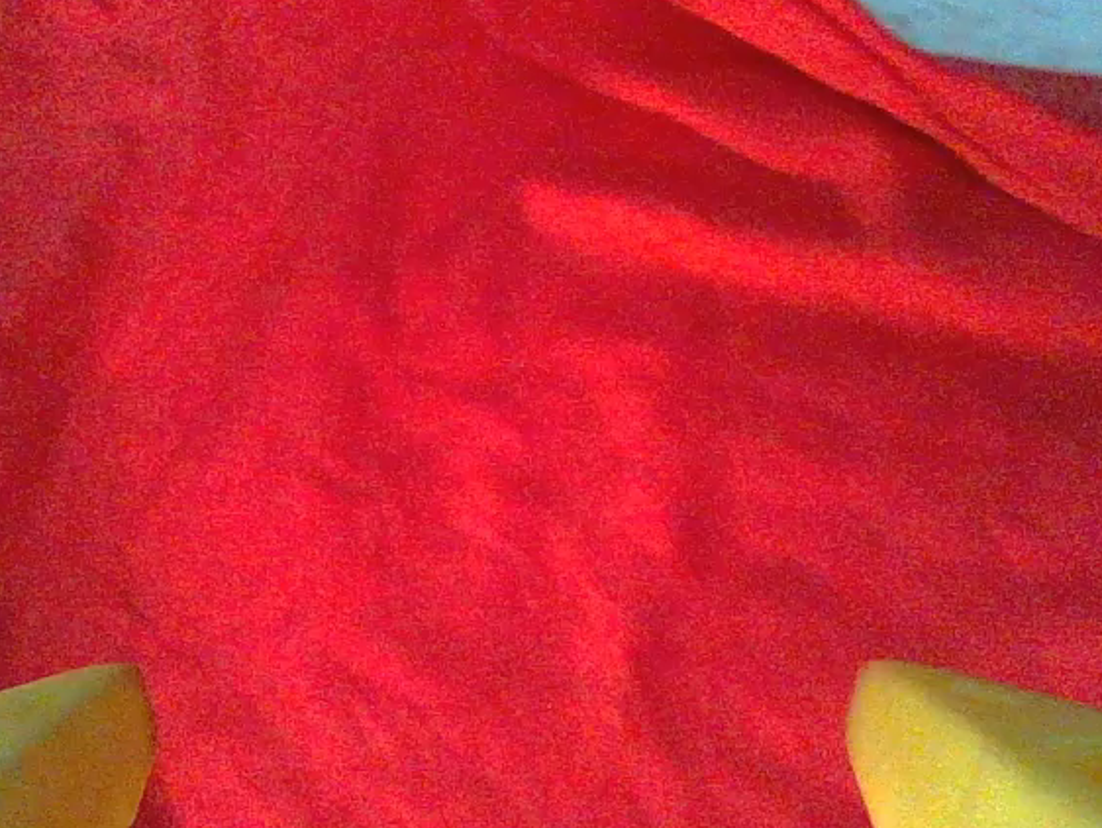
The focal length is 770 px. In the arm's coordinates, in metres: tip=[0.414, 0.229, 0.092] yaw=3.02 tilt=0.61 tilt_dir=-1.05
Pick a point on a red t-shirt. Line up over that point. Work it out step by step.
Red t-shirt: pixel (446, 391)
Going straight down, the gripper lands at: (634, 588)
Gap right in the picture ~ -0.041 m
Gap up in the picture ~ 0.042 m
Picture right, in the arm's axes = (cos(yaw), sin(yaw)) = (cos(3.02), sin(3.02)) = (-0.993, 0.121)
Picture up, in the arm's axes = (-sin(yaw), cos(yaw)) = (-0.121, -0.993)
Move = gap right * picture right + gap up * picture up = -0.041 * (-0.993, 0.121) + 0.042 * (-0.121, -0.993) = (0.036, -0.047) m
New position = tip + move = (0.414, 0.229) + (0.036, -0.047) = (0.450, 0.182) m
Distance to move = sqrt(0.036**2 + (-0.047)**2) = 0.059 m
Lined up to begin with (within 0.02 m)? 0.059 >= 0.02, so no
